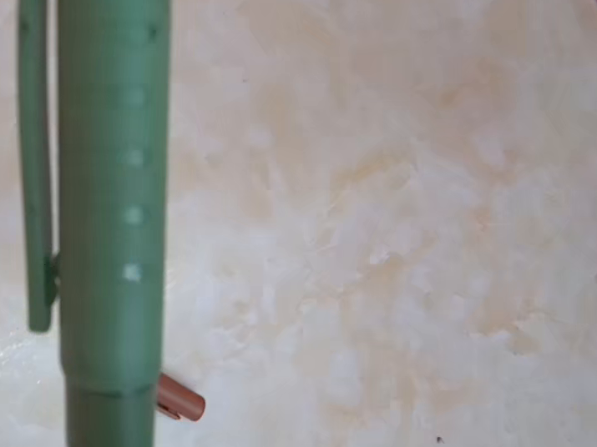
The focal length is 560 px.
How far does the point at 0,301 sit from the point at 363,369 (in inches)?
7.54

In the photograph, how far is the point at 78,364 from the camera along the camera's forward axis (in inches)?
2.20

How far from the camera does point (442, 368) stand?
1.168 ft

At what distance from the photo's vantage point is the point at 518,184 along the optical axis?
43.8cm

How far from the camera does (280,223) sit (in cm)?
30.7

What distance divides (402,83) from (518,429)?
0.201m

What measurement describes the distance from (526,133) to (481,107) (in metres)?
0.042

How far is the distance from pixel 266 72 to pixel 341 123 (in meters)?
0.053

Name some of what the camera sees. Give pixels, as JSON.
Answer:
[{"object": "dark green cap", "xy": [116, 84]}]

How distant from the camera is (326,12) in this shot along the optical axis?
1.200ft

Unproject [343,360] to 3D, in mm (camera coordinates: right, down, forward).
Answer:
(19, 66, 313)

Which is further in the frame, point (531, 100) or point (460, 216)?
point (531, 100)

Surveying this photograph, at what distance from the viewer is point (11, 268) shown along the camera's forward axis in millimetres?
212

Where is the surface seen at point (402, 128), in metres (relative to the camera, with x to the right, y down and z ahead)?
(0.056, -0.054, 0.383)

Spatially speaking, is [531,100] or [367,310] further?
[531,100]

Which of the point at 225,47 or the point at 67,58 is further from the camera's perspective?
the point at 225,47

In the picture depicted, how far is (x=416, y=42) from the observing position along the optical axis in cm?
40.9

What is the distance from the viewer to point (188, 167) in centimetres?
27.9
